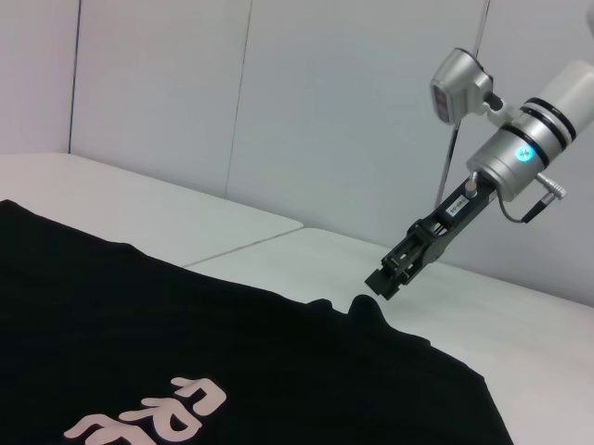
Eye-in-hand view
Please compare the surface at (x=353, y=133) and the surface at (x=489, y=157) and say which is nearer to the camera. The surface at (x=489, y=157).
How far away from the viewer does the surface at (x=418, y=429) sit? 39.8cm.
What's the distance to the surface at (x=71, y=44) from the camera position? 107.0cm.
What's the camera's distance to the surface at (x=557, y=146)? 52.1cm.
